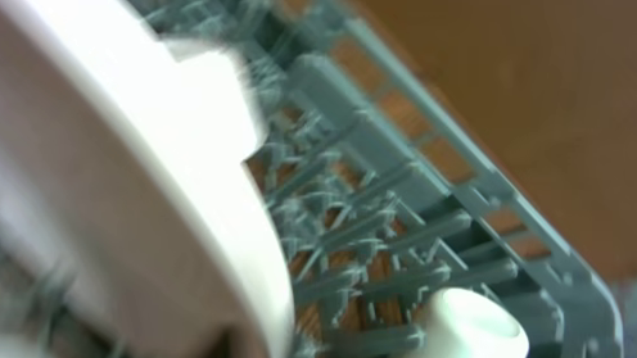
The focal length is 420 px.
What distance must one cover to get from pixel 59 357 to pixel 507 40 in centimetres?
49.9

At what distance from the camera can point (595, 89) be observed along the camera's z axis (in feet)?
1.504

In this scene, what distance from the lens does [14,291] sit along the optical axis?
0.202 m

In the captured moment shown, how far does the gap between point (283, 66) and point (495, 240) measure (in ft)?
0.765

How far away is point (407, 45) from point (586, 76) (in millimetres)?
192

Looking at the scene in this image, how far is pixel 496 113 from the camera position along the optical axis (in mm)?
523

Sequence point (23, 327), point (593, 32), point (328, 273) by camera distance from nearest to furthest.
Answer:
point (23, 327) → point (328, 273) → point (593, 32)

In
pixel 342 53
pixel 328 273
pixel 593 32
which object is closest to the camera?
pixel 328 273

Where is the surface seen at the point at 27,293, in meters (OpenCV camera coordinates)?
(-0.154, 0.060, 0.204)

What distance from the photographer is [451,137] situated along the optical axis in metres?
0.329

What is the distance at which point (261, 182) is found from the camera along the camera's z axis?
0.317 meters

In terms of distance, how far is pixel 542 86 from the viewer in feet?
1.580

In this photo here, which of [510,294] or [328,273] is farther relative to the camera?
[510,294]

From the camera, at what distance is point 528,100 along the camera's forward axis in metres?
0.497

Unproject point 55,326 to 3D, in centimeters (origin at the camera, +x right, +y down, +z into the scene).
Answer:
(-14.0, 7.9, 20.6)

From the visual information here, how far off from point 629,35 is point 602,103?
0.069 meters

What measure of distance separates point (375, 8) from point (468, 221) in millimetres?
332

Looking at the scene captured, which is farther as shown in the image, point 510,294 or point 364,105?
point 510,294

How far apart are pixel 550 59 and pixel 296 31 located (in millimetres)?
293

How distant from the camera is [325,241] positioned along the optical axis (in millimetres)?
312

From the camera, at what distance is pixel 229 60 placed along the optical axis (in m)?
0.206

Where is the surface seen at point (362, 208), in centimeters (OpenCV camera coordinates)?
(3.5, 2.4, 34.5)
